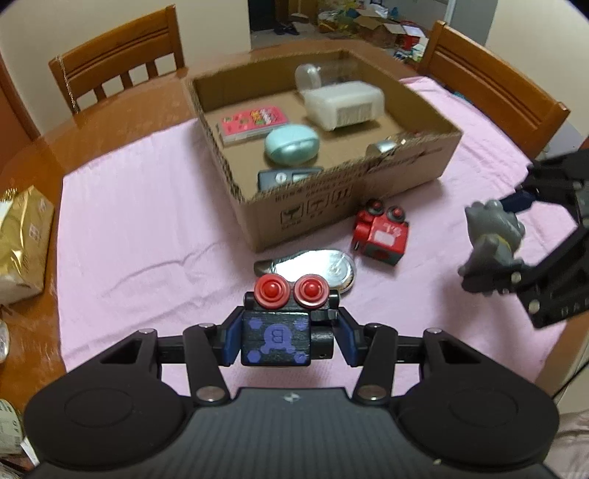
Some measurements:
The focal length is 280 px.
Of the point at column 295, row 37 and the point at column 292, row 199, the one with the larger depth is the point at column 295, row 37.
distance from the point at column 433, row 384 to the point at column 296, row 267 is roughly 17 cm
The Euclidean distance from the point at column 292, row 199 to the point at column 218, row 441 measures 18 cm.
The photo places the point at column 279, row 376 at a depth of 20 cm.
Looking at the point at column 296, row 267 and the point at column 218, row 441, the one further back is the point at column 296, row 267.
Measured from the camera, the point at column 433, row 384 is 6 cm away.
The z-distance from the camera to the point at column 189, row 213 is 27 cm.
